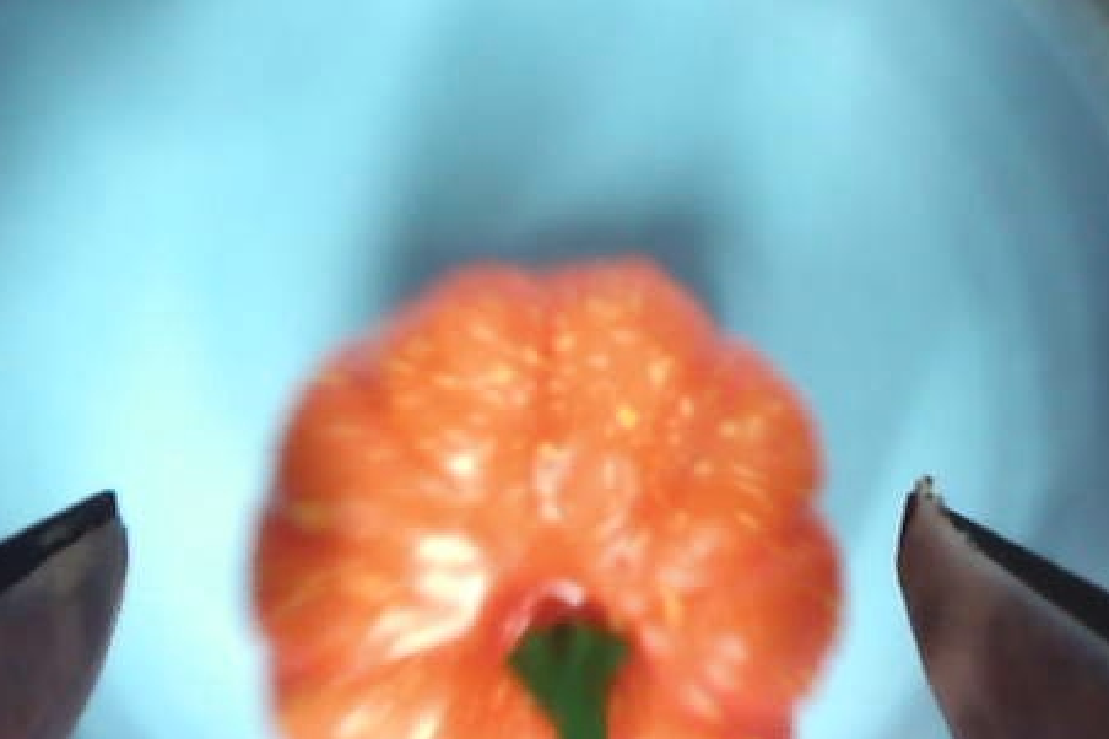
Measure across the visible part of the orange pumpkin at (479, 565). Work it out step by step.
Actual size ~ 7.1 cm
Endpoints: (253, 565), (837, 565)
Size in the image = 837 - 253 = 584 px
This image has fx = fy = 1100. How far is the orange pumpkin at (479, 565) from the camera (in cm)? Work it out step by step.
Distance = focal length * actual size / size in the image = 1100 * 7.1 / 584 = 13.4 cm
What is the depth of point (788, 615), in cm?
13.1
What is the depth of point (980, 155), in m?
0.171
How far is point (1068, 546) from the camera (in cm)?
17.3
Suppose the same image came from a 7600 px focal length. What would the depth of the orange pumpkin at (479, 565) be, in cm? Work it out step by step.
Distance = focal length * actual size / size in the image = 7600 * 7.1 / 584 = 92.4 cm
